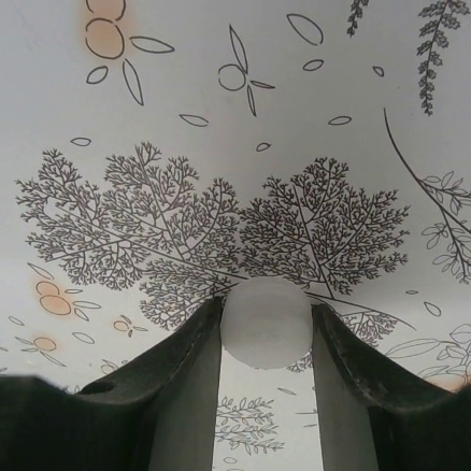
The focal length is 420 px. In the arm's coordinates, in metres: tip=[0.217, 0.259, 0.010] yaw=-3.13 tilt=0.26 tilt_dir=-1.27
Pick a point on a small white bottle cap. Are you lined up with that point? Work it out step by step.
Small white bottle cap: pixel (267, 330)
Going straight down, the gripper lands at: (268, 310)
Offset right in the picture ≈ 0.001 m
Offset up in the picture ≈ 0.001 m
Picture right, in the arm's axes = (cos(yaw), sin(yaw)) = (cos(-3.13), sin(-3.13)) = (-1.000, -0.012)
Picture up, in the arm's axes = (-sin(yaw), cos(yaw)) = (0.012, -1.000)
Move = offset right × picture right + offset up × picture up = 0.001 × (-1.000, -0.012) + 0.001 × (0.012, -1.000) = (-0.001, -0.001) m
Target = tip + move = (0.217, 0.259) + (-0.001, -0.001) = (0.216, 0.258) m
Length of the move = √((-0.001)² + (-0.001)²) = 0.001 m
Lined up (within 0.02 m)? 0.001 < 0.02, so yes
